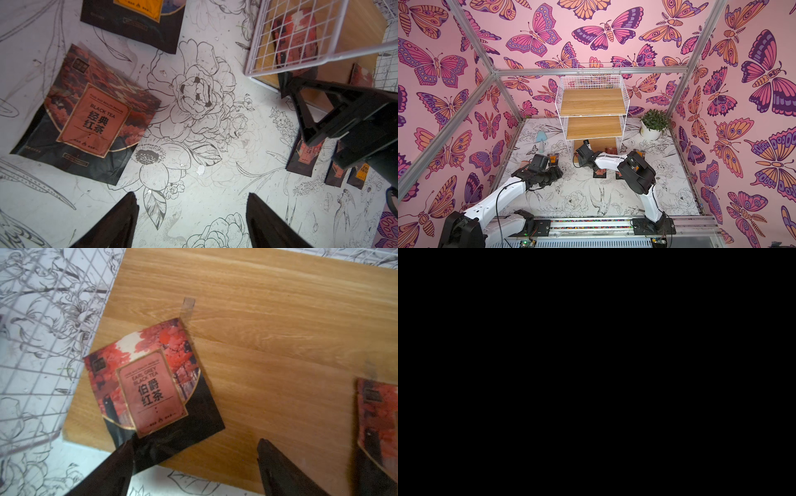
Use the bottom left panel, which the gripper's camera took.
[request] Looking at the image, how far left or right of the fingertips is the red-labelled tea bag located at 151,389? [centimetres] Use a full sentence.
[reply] The TCP must translate sideways to align with the red-labelled tea bag located at 151,389, by 3.3 cm to the left.
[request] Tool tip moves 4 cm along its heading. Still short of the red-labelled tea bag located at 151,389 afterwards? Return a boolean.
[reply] False
